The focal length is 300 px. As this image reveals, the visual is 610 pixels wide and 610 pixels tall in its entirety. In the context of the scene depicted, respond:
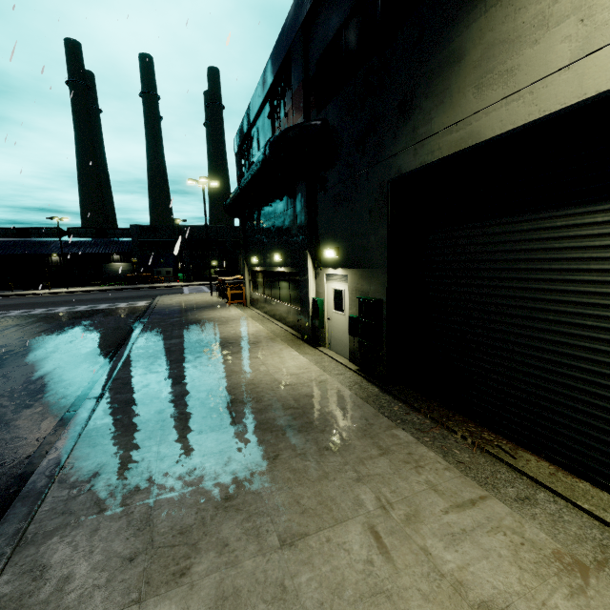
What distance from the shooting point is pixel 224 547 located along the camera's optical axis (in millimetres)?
3072

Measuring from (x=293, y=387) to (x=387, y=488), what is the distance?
11.2ft

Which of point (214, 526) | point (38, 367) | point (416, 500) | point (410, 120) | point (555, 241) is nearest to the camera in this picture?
point (214, 526)

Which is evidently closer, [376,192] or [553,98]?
[553,98]

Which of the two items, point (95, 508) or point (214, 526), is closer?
point (214, 526)

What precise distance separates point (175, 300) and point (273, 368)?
63.3ft

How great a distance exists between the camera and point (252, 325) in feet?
45.7

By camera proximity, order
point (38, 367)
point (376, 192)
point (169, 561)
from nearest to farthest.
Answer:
point (169, 561) < point (376, 192) < point (38, 367)

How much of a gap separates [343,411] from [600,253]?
4.37 m

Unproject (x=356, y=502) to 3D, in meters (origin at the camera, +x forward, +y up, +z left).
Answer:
(3.58, -2.32, -0.61)

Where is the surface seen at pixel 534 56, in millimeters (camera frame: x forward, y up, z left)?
(3775, 3073, -2837)

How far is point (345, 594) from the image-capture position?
8.55 ft

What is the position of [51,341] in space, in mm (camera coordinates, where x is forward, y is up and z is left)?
(13266, -1596, 11006)

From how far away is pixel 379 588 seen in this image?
8.67ft

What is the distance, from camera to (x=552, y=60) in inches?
142

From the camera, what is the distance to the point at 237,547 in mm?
3068

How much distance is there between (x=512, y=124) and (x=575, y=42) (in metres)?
0.88

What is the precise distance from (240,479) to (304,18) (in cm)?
1192

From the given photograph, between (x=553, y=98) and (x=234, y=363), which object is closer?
(x=553, y=98)

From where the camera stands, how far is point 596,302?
365cm

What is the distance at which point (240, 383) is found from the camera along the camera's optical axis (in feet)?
23.8

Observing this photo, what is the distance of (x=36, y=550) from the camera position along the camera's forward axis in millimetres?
3111

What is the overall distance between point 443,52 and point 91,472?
8.36 meters
